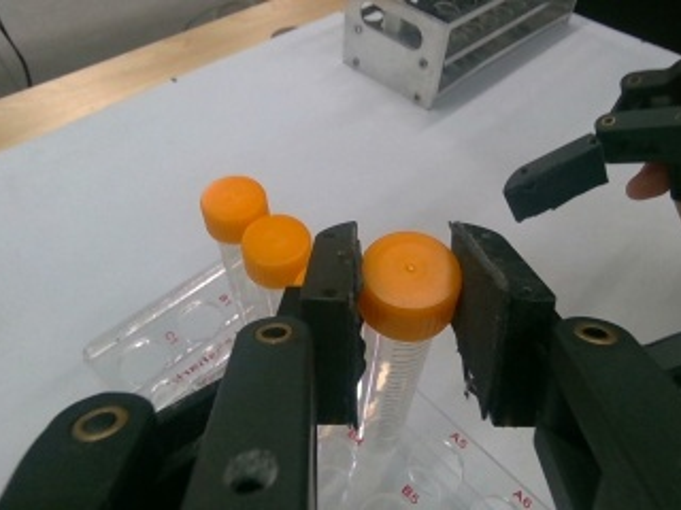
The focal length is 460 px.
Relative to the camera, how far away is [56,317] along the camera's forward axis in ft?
0.832

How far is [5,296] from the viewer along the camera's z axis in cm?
26.1

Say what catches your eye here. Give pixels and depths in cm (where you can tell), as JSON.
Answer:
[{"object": "clear rack", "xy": [171, 341]}, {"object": "upright tube", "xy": [409, 285], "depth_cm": 10.0}, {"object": "metal rack", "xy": [450, 41], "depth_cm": 34.3}]

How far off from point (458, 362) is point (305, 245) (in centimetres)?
14.3

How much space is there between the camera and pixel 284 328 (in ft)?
0.249

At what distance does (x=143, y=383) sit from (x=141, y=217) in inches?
6.48

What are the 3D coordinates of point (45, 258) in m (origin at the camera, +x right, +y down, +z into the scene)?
(-0.175, 0.002, 0.278)

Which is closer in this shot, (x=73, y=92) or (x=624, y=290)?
(x=624, y=290)

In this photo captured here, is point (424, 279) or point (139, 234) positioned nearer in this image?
point (424, 279)

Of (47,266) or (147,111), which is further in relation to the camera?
(147,111)

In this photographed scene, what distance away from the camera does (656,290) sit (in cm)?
27.4

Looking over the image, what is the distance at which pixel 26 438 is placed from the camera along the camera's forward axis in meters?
0.215

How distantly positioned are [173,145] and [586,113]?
0.338 m

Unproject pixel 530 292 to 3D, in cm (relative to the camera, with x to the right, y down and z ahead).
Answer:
(3.3, 0.6, 7.8)

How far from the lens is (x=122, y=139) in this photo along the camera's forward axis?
34.5 cm

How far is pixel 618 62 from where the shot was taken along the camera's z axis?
439mm

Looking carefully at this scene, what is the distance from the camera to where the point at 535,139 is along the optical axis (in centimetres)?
36.1

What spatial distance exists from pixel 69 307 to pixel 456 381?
214 mm
